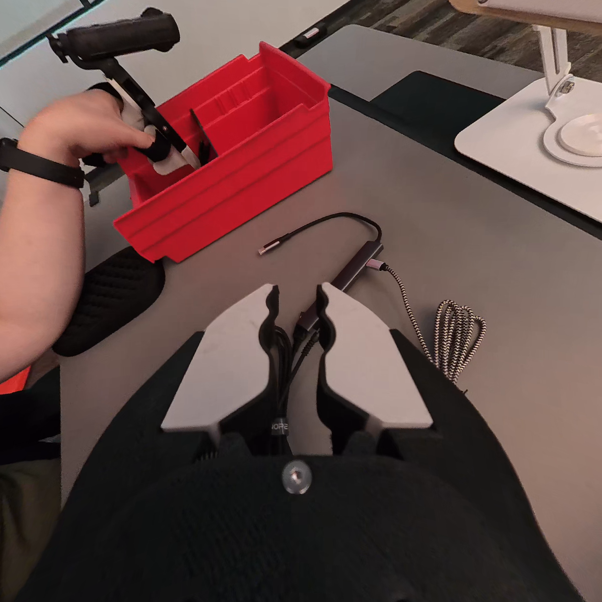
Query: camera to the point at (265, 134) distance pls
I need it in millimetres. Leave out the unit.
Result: 278
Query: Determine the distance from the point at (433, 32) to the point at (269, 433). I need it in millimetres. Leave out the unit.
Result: 2741
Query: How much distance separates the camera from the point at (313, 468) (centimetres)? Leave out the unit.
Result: 5.1
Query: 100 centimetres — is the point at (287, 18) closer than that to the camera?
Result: nope
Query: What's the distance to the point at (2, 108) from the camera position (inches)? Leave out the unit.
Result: 68.9
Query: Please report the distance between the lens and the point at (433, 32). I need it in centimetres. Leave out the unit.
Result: 179.5
